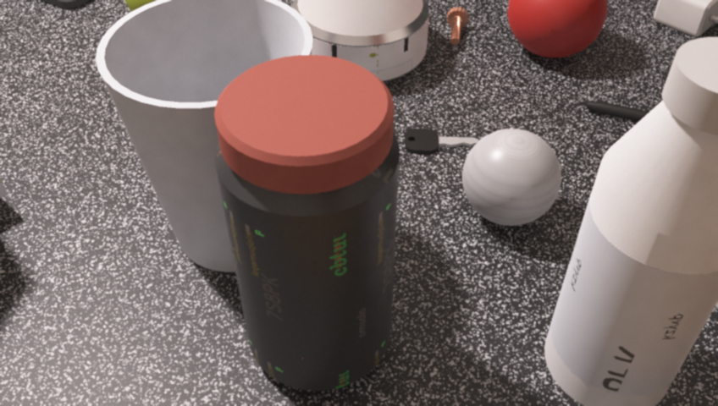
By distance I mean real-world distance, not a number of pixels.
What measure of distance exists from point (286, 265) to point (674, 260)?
0.121 m

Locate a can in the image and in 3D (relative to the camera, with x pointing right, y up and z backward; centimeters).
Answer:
[369, 33], at (0.6, 9.8, -42.1)

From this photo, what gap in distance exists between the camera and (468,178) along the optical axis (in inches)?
13.50

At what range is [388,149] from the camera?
22.6 cm

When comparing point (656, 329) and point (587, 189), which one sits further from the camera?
point (587, 189)

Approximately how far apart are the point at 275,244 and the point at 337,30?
0.742ft

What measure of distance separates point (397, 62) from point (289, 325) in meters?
0.222

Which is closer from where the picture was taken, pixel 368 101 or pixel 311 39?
pixel 368 101

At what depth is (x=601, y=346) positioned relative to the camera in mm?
263

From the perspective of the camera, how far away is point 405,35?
0.426 metres

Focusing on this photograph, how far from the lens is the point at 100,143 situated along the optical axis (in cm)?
40.6

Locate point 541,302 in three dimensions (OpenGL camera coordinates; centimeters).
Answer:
(8.2, -4.5, -32.7)

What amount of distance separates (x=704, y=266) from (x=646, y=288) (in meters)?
0.020

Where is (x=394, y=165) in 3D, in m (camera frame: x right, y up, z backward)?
(0.011, 0.012, -0.233)

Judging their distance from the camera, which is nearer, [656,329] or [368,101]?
[368,101]

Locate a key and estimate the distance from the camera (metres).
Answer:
[432, 141], 0.402 metres

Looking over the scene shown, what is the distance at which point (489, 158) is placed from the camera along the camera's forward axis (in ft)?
1.095

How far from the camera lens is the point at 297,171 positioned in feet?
0.685

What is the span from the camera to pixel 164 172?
29.1 centimetres
